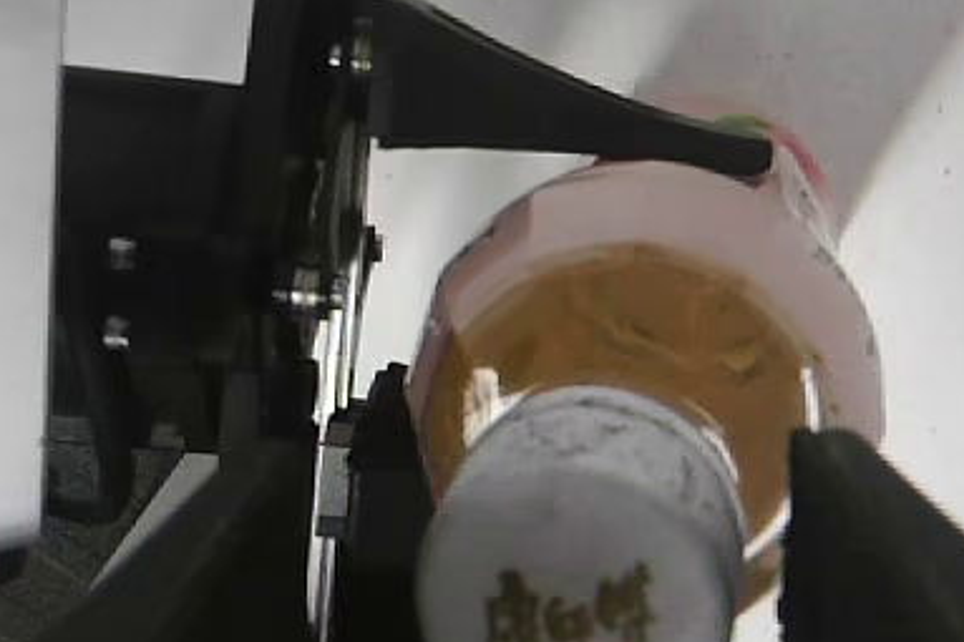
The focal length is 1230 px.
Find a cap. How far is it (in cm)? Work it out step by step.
Pixel: (580, 580)
Opposite edges: (426, 539), (737, 601)
Size in pixels = sqrt((737 - 426)^2 + (601 - 539)^2) = 317 px
Real size ≈ 2.8 cm
Depth = focal length * real size / size in pixels = 1230 * 2.8 / 317 = 10.9 cm
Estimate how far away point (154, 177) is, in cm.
18.7
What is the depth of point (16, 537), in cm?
14.3
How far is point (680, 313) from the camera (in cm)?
14.3
